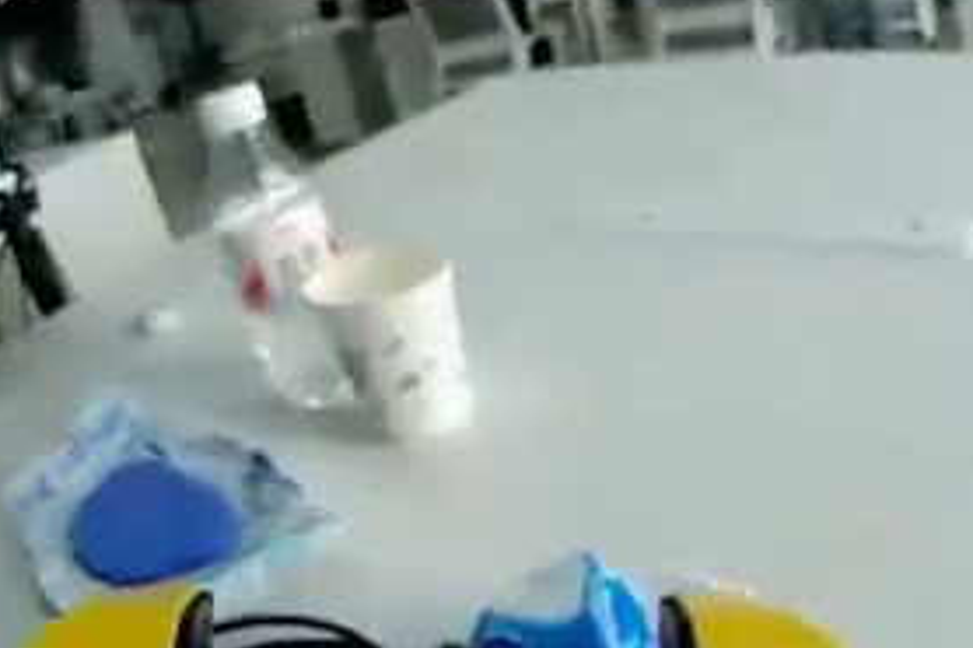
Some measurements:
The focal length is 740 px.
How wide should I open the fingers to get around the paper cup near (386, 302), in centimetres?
5.8 cm
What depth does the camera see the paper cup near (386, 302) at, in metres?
0.319 m
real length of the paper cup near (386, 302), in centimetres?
9.7 cm
